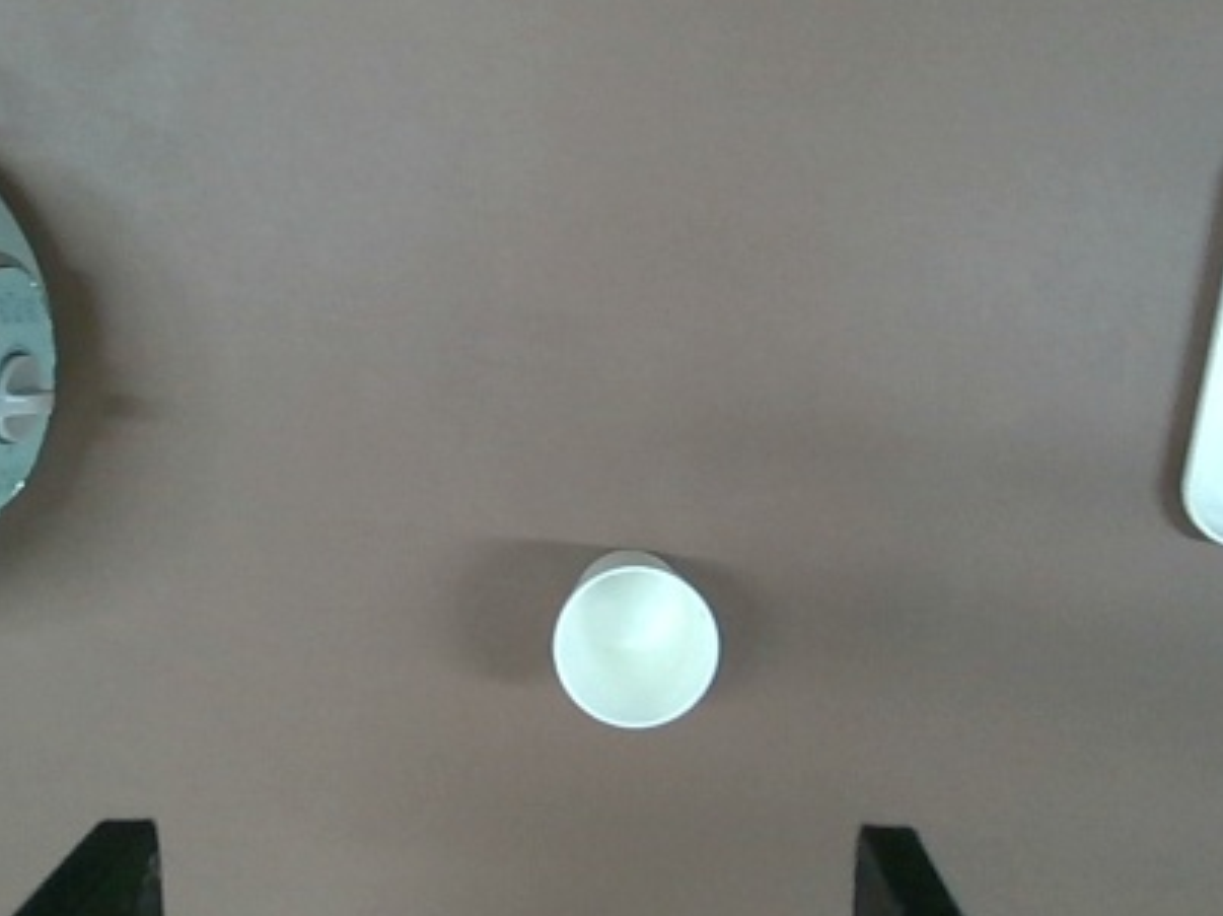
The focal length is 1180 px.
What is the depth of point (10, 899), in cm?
63.8
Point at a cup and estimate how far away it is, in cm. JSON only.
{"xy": [637, 640], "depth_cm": 56.1}
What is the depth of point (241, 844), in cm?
64.0
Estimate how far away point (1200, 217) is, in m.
0.62
